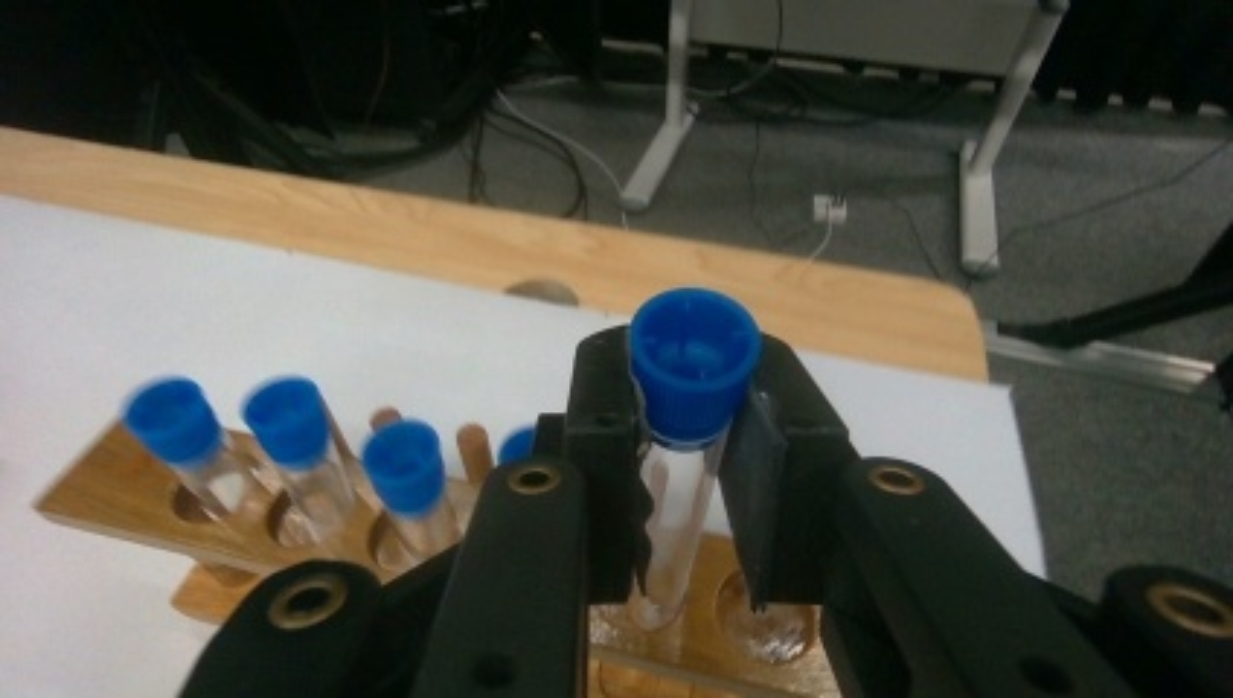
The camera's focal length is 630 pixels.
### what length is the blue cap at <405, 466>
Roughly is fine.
2 cm.

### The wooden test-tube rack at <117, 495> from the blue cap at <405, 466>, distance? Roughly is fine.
10 cm.

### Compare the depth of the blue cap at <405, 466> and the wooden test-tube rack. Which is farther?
The wooden test-tube rack.

